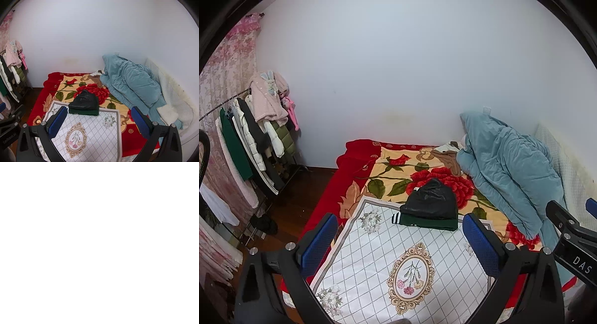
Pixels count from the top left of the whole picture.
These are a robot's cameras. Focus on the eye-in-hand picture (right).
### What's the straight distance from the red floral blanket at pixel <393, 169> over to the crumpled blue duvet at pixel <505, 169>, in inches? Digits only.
32.2

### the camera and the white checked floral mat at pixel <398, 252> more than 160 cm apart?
No.

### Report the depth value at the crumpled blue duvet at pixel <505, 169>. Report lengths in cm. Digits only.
84.0

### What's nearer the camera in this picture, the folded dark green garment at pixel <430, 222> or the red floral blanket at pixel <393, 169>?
folded dark green garment

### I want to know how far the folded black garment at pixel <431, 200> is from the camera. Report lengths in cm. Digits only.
80.2

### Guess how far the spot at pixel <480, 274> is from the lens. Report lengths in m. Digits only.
0.529

